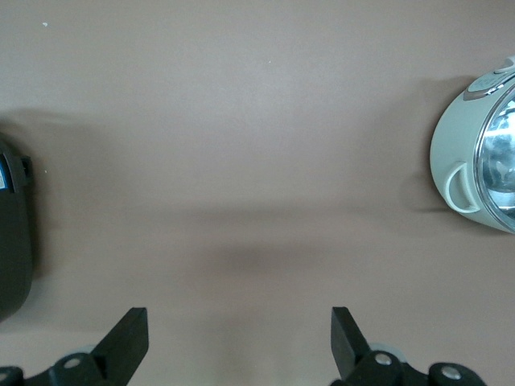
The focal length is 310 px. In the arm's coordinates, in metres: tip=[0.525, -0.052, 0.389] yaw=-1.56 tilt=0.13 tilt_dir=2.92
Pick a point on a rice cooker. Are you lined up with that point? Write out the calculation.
Rice cooker: at (472, 144)
Going straight down, the gripper lands at: (260, 184)
Offset right in the picture ≈ 0.286 m
Offset up in the picture ≈ 0.071 m
Picture right, in the arm's axes = (cos(yaw), sin(yaw)) = (cos(-1.56), sin(-1.56)) = (0.011, -1.000)
Picture up, in the arm's axes = (-sin(yaw), cos(yaw)) = (1.000, 0.011)
Move = offset right × picture right + offset up × picture up = 0.286 × (0.011, -1.000) + 0.071 × (1.000, 0.011) = (0.074, -0.285) m
Goal = tip + move = (0.525, -0.052) + (0.074, -0.285) = (0.599, -0.337) m
Length of the move = √(0.074² + (-0.285)²) = 0.294 m
Lined up (within 0.02 m)? 0.294 ≥ 0.02, so no
